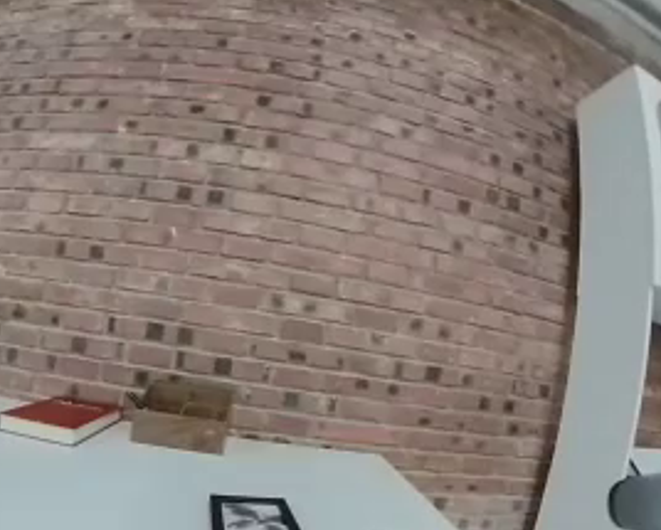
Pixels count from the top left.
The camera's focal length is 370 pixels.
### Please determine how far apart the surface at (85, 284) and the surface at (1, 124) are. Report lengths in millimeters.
572mm.

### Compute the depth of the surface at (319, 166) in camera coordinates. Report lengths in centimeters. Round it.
97cm.

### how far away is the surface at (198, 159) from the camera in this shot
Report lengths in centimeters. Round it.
92cm.

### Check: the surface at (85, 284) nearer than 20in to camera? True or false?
False.

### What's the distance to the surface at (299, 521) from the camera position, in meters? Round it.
0.42m.

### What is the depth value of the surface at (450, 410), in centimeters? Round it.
90cm.

